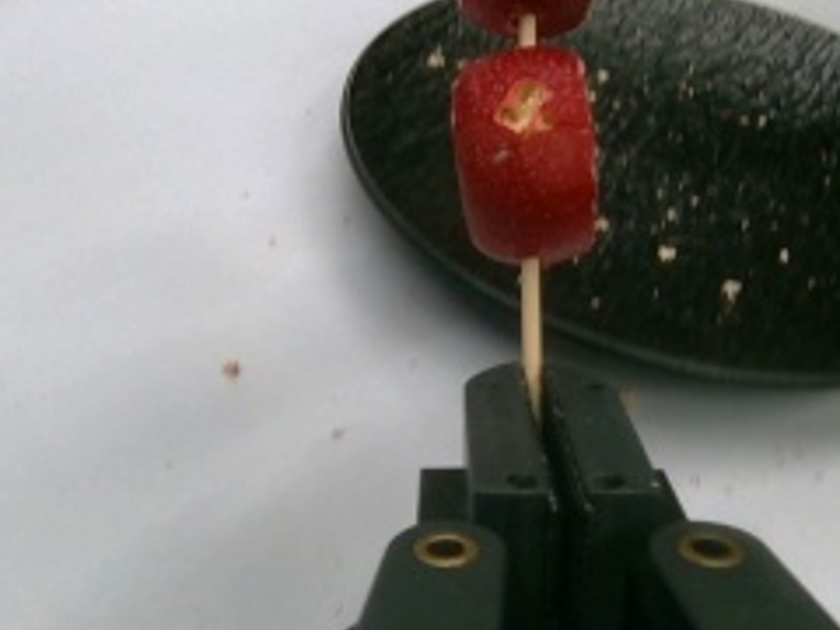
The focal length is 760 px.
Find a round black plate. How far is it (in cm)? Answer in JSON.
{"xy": [813, 253], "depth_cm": 21.9}
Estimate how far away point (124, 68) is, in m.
0.266
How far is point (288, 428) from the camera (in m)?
0.175
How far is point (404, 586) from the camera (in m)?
0.062
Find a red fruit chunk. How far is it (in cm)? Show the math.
Location: (519, 120)
Edges: (513, 50), (539, 258)
Size in the image = sqrt((539 - 513)^2 + (258 - 50)^2) = 210 px
Actual size ≈ 2.4 cm
Depth = focal length * actual size / size in the image = 760 * 2.4 / 210 = 8.7 cm
